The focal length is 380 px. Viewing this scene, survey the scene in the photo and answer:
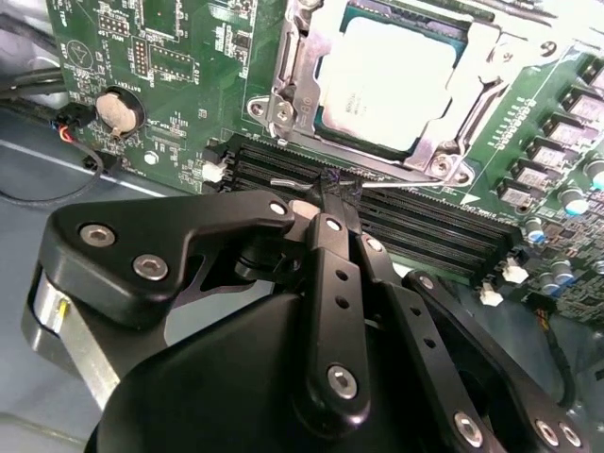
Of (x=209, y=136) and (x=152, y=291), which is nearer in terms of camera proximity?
(x=152, y=291)

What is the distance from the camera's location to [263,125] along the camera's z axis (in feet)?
0.554

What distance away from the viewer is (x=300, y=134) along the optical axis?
162mm

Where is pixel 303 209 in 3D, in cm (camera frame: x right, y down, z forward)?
(0.1, -0.5, 12.9)

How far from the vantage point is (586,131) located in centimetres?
13.7

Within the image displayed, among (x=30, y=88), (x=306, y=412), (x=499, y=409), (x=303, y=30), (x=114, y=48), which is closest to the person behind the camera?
(x=306, y=412)

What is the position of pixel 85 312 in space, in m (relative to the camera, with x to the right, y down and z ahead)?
(-0.039, 0.016, 0.068)

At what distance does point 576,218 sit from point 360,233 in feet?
0.350

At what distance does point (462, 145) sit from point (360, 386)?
0.383ft

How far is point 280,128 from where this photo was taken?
0.537 ft

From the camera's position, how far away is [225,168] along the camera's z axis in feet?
0.565

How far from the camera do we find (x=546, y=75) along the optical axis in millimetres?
129

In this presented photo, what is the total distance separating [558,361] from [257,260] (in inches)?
6.31

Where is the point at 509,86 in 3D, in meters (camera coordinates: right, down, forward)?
(0.074, -0.049, 0.131)

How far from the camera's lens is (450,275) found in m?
0.200

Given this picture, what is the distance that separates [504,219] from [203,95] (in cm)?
14.8

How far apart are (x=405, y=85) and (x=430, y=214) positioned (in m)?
0.068

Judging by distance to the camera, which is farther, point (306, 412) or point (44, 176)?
point (44, 176)

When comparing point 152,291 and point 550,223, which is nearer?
point 152,291

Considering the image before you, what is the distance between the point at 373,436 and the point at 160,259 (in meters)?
0.051

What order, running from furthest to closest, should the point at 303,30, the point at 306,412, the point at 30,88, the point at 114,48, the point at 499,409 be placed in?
the point at 30,88
the point at 114,48
the point at 303,30
the point at 499,409
the point at 306,412

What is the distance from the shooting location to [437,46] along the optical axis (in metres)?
0.125

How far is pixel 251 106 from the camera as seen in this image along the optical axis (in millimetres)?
163
